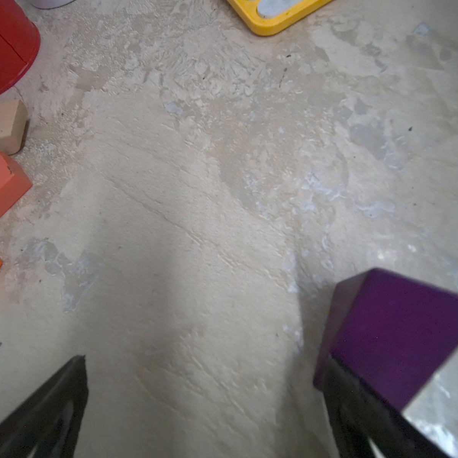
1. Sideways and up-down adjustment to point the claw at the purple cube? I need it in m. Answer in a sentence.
The offset is 0.057 meters to the right and 0.029 meters up.
